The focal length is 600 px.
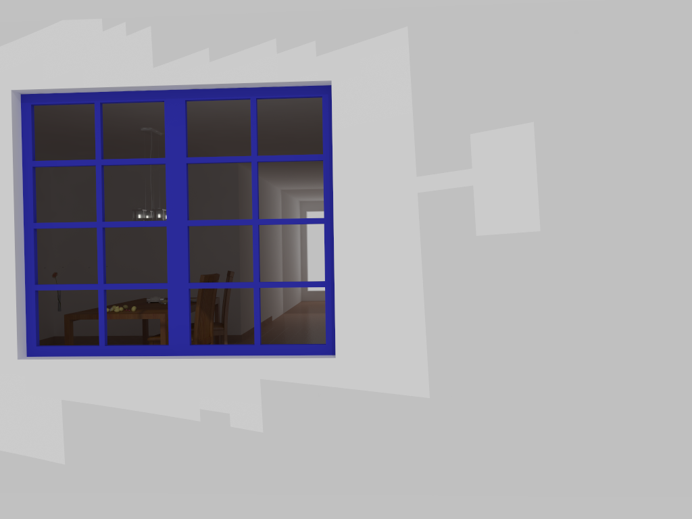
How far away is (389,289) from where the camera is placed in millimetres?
3082

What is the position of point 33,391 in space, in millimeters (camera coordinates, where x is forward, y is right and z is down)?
(3192, -1665, 704)

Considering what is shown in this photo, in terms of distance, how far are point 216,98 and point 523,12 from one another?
5.38ft

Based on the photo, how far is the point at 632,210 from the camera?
301 cm

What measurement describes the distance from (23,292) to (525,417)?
2.75m

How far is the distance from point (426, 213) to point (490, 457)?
1295 millimetres

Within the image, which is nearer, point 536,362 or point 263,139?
point 536,362

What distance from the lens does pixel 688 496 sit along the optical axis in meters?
3.02

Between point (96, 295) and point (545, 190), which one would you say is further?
point (96, 295)

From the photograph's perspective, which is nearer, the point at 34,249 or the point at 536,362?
the point at 536,362

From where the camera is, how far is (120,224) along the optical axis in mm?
3235

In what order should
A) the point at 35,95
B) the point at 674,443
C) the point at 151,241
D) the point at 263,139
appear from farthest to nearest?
the point at 151,241 → the point at 263,139 → the point at 35,95 → the point at 674,443

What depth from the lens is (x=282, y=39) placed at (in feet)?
10.1

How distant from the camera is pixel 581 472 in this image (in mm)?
3045

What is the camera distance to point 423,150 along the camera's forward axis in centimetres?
306

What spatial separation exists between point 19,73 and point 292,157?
1.50 m

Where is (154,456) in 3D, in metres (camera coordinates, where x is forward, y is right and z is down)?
(3.16, -1.01, 1.04)

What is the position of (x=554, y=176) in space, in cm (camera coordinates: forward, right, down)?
(303, 105, -42)

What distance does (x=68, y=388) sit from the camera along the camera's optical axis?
318cm

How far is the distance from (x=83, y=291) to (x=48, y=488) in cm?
578

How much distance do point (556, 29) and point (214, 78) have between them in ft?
5.77

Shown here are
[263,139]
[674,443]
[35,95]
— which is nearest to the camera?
[674,443]

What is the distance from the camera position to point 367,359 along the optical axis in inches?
122
